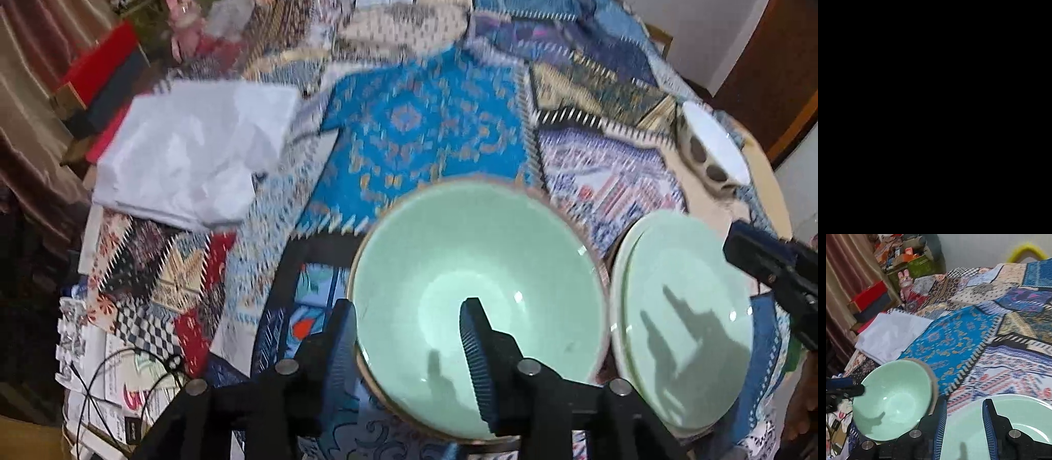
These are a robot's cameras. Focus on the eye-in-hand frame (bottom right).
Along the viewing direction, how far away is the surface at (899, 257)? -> 52.8 in
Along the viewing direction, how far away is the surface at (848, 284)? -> 55.9 in
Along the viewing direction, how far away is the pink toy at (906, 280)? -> 38.8 in
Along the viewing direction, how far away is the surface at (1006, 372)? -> 9.0 in
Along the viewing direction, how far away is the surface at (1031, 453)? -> 2.0 in
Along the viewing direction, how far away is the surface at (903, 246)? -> 58.5 in
